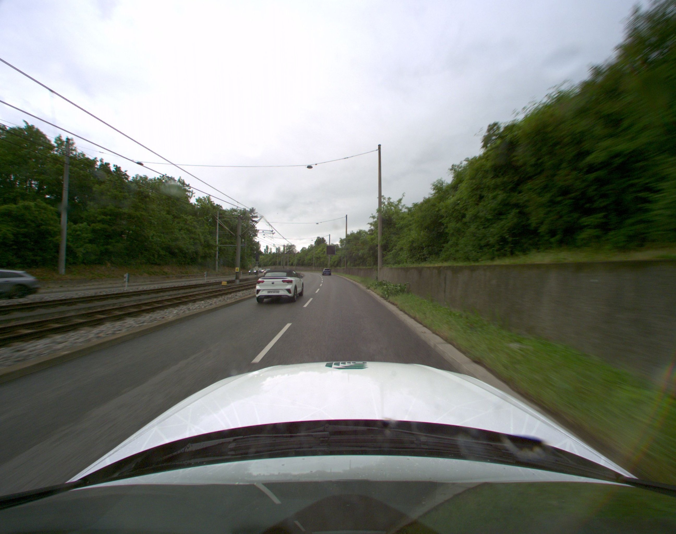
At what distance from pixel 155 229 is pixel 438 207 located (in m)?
37.5

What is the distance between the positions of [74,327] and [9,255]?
20.8 m

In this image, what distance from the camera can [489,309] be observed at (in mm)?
5718

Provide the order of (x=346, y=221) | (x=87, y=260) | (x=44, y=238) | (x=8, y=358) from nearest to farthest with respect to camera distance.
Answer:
(x=8, y=358), (x=44, y=238), (x=87, y=260), (x=346, y=221)

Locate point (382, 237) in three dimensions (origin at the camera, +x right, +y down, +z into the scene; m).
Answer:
(3.25, -2.23, 20.68)

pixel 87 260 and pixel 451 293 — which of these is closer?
pixel 451 293

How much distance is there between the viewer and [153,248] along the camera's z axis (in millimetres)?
32122

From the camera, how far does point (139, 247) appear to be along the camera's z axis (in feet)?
93.4

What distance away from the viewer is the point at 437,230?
37.5ft

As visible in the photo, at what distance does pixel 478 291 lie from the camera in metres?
6.23

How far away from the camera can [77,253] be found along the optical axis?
22869mm

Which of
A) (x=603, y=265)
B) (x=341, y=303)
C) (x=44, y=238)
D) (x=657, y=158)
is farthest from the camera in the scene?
(x=44, y=238)

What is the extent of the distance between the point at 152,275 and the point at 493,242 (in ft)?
115

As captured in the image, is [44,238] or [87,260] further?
[87,260]

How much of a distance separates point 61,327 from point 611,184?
12175 millimetres

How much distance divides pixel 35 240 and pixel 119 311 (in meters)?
18.9

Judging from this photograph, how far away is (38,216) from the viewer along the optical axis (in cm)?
1933

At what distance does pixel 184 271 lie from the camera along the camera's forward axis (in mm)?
36946

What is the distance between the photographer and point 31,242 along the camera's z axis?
1927 cm

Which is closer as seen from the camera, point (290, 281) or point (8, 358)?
point (8, 358)

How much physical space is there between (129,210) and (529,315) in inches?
1366

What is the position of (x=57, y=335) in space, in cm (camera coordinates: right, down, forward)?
(-659, 160, 584)

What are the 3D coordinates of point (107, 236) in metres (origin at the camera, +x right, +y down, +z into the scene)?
(-24.27, -2.99, 26.11)
